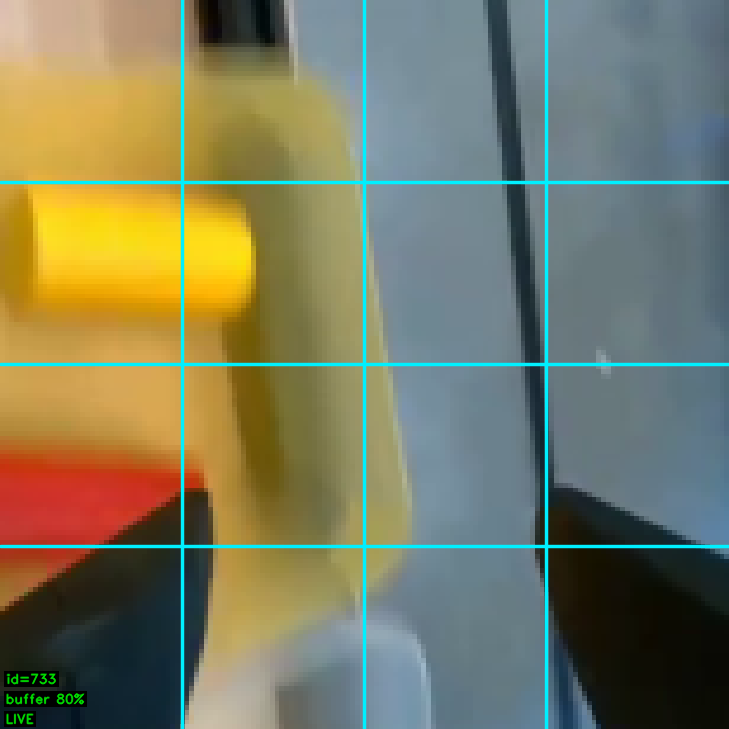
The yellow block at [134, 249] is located 109 mm from the end effector's fingertips.
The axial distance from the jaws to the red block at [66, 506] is 66 mm.
